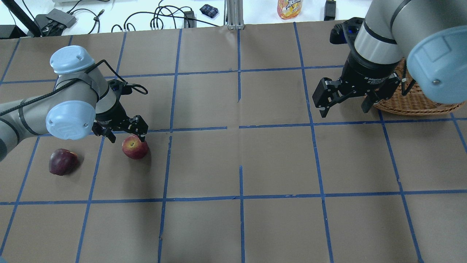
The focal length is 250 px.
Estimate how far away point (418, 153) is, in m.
0.81
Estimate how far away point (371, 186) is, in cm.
77.8
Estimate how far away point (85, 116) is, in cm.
47.7
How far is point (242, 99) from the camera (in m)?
0.93
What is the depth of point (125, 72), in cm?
101.3
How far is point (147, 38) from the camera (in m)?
1.09
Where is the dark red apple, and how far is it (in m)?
(62, 162), 0.797 m
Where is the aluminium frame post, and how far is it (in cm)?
(234, 8), 97.5 cm
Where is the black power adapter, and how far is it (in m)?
(329, 8), 1.158 m
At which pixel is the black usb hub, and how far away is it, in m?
(58, 16), 1.235 m
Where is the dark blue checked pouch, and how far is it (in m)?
(210, 11), 1.208 m
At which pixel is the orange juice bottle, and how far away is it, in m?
(286, 8), 1.146 m
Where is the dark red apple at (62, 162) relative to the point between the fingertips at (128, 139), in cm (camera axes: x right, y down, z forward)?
-21.5, 7.0, 1.5
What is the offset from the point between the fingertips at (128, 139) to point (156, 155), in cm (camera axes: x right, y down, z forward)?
6.1, 5.4, 8.0
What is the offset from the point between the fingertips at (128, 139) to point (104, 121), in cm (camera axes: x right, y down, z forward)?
-0.7, -5.1, -13.5
